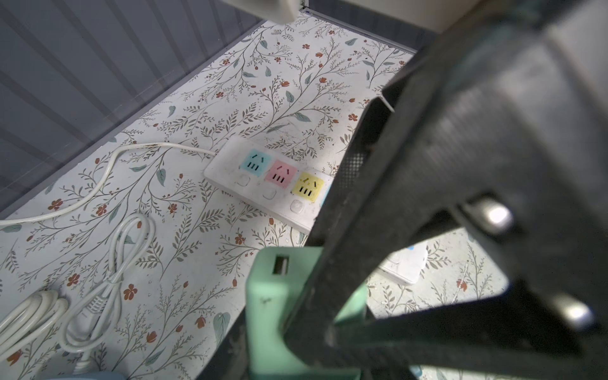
Subtracting the camera distance of the light-blue cube socket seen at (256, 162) from that of the teal power strip, is the result negative or positive?
Options: negative | positive
-> negative
Does the light-blue cube socket fail to be nearer the camera than the teal power strip?
Options: yes | no
-> yes
